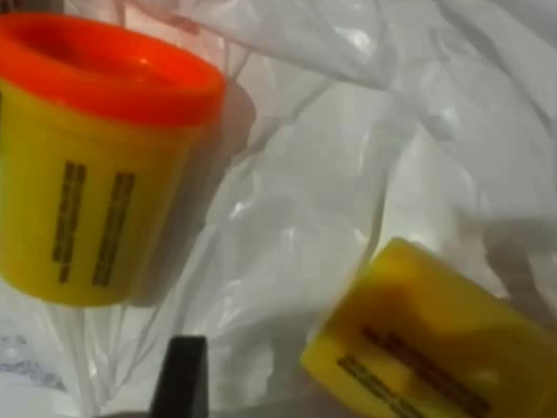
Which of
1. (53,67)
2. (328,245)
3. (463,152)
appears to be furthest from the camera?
(328,245)

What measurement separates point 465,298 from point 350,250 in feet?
0.136

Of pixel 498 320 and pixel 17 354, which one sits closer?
pixel 498 320

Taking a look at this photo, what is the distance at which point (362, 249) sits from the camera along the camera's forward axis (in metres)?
0.194

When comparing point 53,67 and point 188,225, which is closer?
point 53,67

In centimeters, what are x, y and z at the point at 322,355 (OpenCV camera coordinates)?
(1.0, 3.3, 17.3)

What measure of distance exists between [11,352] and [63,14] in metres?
0.092

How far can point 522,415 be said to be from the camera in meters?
0.154

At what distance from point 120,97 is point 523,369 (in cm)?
9.7

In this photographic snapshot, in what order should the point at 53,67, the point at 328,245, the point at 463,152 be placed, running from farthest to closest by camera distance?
the point at 328,245
the point at 463,152
the point at 53,67

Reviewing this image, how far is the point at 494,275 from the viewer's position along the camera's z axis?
18.2 centimetres

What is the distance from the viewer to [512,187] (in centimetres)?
17.5

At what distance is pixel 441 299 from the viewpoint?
0.525 ft

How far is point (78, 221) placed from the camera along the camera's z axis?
17.0 cm

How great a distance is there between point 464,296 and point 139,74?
0.087 meters

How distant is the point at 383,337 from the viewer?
16.3 cm

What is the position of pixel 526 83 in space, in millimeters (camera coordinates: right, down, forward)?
(53, -27, 171)

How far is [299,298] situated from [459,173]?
52 mm

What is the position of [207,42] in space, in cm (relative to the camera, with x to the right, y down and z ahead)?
(-1.6, -3.8, 18.4)

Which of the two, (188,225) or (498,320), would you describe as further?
(188,225)

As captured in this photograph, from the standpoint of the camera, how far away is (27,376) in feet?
0.704

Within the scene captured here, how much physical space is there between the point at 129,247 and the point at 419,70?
7.5 cm

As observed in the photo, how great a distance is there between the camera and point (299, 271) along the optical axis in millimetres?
200
